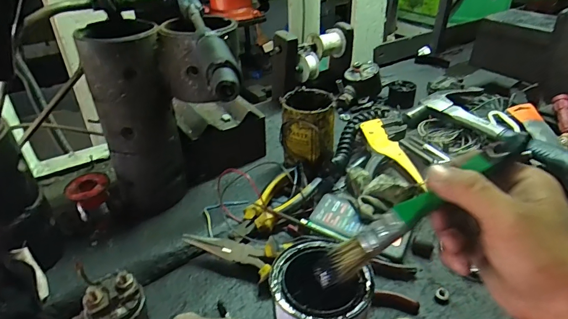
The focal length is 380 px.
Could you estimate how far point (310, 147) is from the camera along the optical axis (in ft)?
1.750

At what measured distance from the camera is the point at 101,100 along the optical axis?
42.9 centimetres

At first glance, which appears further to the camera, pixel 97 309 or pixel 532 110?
pixel 532 110

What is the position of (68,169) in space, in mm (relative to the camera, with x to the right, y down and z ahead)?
(-331, 15, 586)

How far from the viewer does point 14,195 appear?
379 mm

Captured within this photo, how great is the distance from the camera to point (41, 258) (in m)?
0.416

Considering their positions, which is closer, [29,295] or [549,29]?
[29,295]

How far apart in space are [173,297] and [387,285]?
23.6 centimetres

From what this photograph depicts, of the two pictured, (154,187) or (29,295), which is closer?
(29,295)

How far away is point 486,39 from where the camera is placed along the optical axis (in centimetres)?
76.4

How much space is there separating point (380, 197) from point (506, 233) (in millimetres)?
251

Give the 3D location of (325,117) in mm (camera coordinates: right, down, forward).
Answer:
(56, -56, 517)

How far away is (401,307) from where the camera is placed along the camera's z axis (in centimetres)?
39.9

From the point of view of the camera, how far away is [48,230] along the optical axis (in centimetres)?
43.2

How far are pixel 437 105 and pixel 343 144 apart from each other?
0.700 feet

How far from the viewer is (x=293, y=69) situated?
0.720 m

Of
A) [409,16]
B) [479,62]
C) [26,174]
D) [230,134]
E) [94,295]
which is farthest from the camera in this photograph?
[409,16]

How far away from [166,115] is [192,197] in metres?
0.128

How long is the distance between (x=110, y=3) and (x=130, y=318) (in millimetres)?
343

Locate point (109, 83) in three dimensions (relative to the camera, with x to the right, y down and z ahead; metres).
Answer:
(-0.190, -0.083, 0.416)

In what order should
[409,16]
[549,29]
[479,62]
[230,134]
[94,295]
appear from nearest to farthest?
[94,295], [230,134], [549,29], [479,62], [409,16]

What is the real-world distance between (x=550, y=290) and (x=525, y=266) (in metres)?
0.017

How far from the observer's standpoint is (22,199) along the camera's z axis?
390 mm
